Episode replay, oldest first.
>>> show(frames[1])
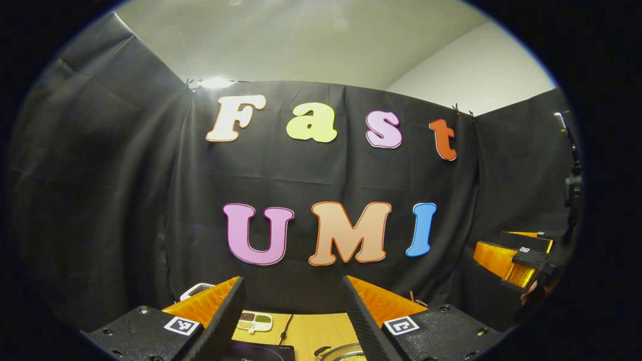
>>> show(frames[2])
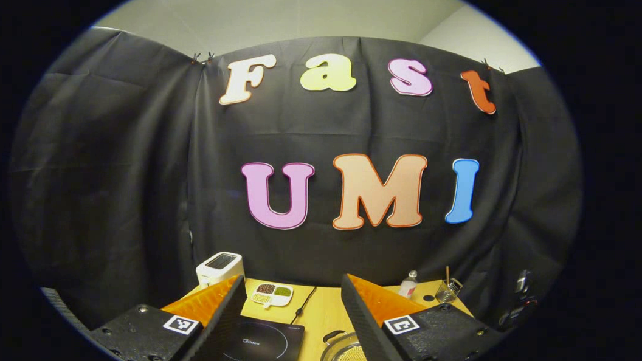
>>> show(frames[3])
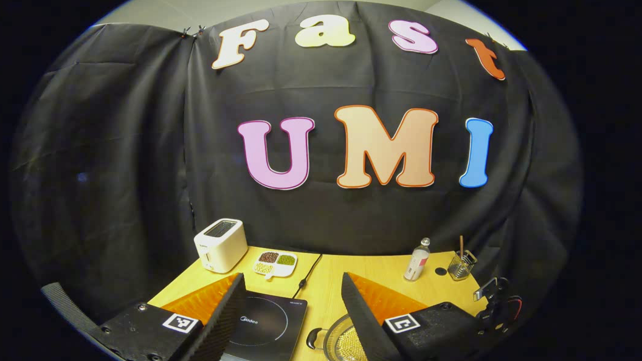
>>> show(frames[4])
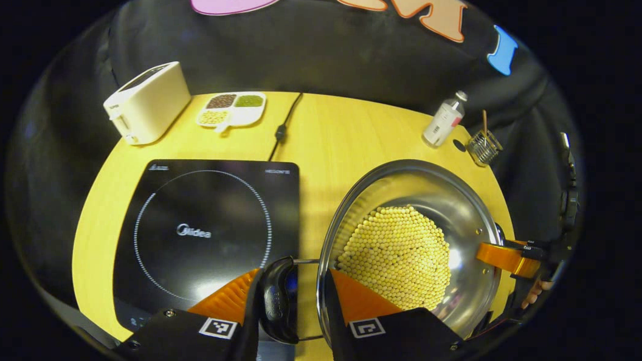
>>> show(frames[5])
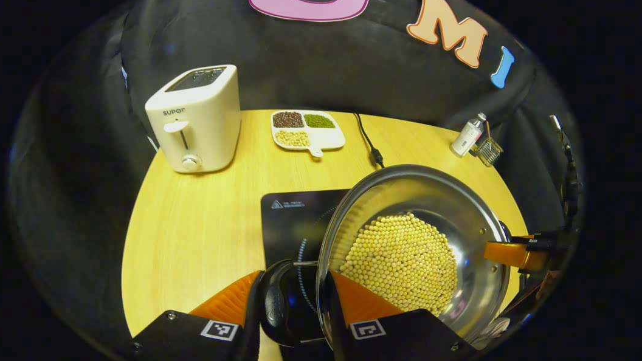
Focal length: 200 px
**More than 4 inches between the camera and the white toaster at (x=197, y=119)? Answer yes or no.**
Yes.

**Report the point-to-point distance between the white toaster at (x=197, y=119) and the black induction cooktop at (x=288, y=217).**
The black induction cooktop at (x=288, y=217) lies at a distance from the white toaster at (x=197, y=119) of about 7.3 inches.

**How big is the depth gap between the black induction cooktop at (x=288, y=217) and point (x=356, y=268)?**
In this image, the black induction cooktop at (x=288, y=217) is behind point (x=356, y=268) by roughly 1.5 inches.

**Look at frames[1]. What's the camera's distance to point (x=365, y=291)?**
Point (x=365, y=291) appears at a camera distance of 4.9 inches.

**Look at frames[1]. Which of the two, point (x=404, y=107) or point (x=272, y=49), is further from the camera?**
Of point (x=404, y=107) and point (x=272, y=49), the one farther from the camera is point (x=272, y=49).

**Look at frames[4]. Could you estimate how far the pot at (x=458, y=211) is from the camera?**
From the look of it, the pot at (x=458, y=211) is 8.4 inches from the camera.

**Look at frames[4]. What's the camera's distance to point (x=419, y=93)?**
The z-distance from the camera to point (x=419, y=93) is 18.9 inches.

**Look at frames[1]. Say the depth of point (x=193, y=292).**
From where the picture was taken, point (x=193, y=292) is about 20.2 inches away.

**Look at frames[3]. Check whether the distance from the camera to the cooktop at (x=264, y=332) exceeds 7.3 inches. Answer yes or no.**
Yes.

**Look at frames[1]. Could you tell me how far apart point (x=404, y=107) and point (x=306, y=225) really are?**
Measured in 3D, the distance from point (x=404, y=107) to point (x=306, y=225) is 34.2 inches.

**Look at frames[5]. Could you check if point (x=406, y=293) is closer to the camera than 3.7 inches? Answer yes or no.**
No.

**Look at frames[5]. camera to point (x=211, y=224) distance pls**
The z-distance from the camera to point (x=211, y=224) is 9.2 inches.

